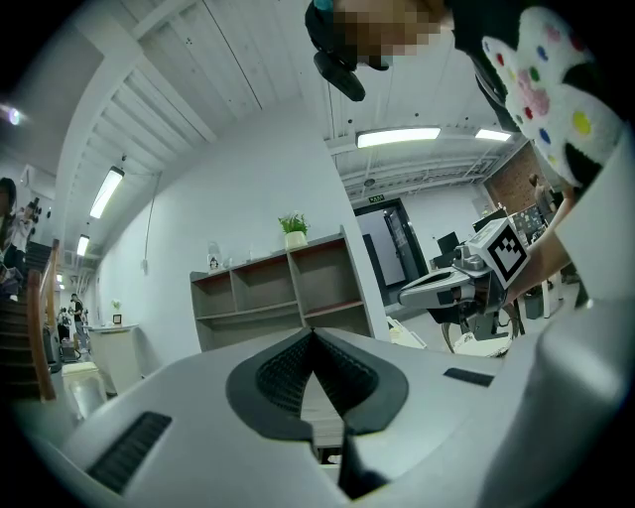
The range from the camera to the spot at pixel (x=430, y=290) is 0.17 m.
Given the spot at pixel (x=395, y=251) and the spot at pixel (x=228, y=229), the farther one from the lens is the spot at pixel (x=395, y=251).
Comparing the spot at pixel (x=226, y=202) with the spot at pixel (x=356, y=180), the object at greater depth is the spot at pixel (x=356, y=180).
